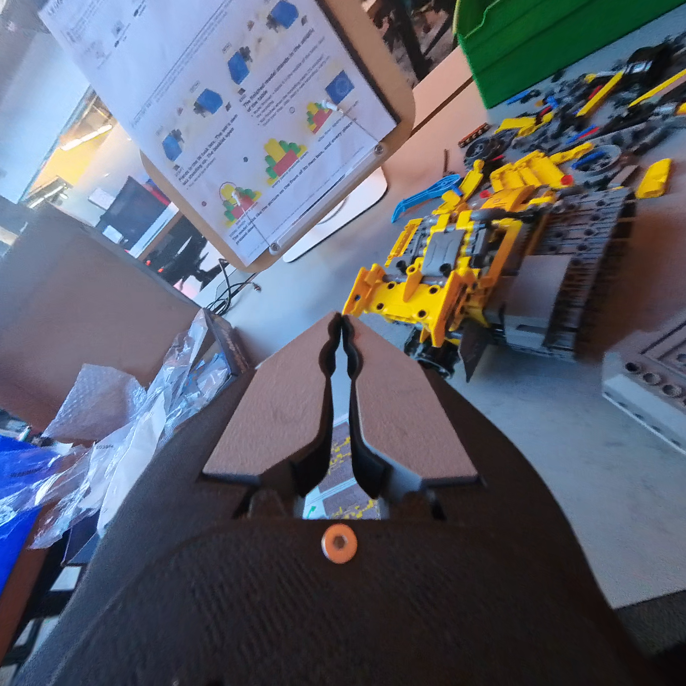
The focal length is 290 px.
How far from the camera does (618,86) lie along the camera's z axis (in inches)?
11.13

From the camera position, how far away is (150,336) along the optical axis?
0.504 m

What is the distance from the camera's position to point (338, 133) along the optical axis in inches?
15.00

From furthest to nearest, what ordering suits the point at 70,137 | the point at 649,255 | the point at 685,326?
the point at 70,137 > the point at 649,255 > the point at 685,326

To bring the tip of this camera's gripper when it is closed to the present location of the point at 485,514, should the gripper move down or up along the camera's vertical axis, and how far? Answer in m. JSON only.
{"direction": "down", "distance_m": 0.049}

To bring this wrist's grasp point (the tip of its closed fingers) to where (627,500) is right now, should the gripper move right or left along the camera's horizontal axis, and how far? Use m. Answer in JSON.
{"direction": "right", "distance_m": 0.150}

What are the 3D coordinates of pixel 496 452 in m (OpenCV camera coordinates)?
(0.037, 0.026, 0.069)

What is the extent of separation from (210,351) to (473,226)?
1.520 feet

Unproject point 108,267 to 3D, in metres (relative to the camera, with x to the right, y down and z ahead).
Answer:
(-0.377, -0.121, 0.462)

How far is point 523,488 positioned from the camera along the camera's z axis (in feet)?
0.204

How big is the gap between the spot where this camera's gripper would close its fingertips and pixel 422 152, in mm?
428

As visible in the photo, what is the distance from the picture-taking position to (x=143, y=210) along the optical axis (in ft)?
7.496

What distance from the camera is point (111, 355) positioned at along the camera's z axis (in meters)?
0.501

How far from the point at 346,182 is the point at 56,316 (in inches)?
19.94

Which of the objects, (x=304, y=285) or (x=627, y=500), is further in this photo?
(x=304, y=285)

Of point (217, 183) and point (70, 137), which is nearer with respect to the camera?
point (217, 183)

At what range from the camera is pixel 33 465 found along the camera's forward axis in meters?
0.422

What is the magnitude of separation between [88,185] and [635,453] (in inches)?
247.54

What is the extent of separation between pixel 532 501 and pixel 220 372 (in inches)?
15.48

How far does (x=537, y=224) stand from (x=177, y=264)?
8.406 ft

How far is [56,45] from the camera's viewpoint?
399.9 centimetres

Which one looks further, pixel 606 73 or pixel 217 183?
pixel 217 183

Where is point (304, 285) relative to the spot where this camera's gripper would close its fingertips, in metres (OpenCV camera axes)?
(-0.061, -0.078, 0.314)

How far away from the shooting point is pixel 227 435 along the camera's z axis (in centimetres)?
7.3

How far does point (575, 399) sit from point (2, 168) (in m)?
7.316

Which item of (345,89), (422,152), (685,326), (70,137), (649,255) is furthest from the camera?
(70,137)

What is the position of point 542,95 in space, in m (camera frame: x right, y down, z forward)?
(0.238, -0.296, 0.345)
